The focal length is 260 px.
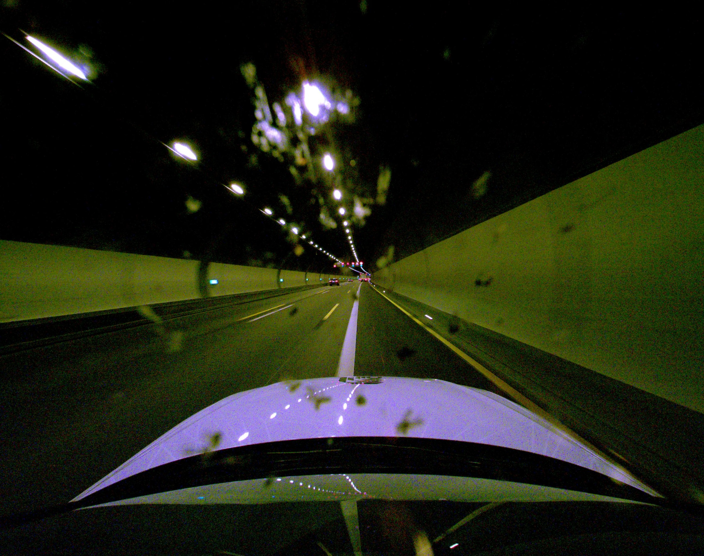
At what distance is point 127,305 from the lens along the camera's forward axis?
14.5m

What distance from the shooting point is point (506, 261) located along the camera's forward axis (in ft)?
22.0

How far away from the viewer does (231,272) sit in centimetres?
2647

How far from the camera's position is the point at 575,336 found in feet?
14.4

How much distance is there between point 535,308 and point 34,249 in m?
17.3

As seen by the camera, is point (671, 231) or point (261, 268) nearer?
point (671, 231)

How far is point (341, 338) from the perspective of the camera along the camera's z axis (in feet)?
22.3

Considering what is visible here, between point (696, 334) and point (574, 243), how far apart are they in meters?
2.10

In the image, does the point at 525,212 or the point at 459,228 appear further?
the point at 459,228

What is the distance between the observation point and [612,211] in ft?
12.7

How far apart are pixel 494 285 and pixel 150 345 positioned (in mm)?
9097

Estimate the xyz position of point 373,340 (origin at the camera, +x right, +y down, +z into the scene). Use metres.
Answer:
(0.40, 1.55, 6.43)

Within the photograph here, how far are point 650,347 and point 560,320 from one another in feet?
4.94

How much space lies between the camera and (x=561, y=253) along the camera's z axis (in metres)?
4.88

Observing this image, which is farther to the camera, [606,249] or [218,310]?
[218,310]

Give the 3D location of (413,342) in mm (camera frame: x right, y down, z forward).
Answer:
(1345, 1534, 6238)

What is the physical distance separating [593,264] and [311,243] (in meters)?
41.7

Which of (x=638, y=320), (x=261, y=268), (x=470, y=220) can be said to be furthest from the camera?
(x=261, y=268)

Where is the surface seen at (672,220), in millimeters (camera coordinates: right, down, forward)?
(3775, -661, 3154)

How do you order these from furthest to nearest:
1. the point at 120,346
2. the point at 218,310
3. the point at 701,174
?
the point at 218,310 > the point at 120,346 > the point at 701,174

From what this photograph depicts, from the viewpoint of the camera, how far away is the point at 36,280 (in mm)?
10621

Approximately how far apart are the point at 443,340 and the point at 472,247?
3.72 meters

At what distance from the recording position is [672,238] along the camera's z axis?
10.4ft
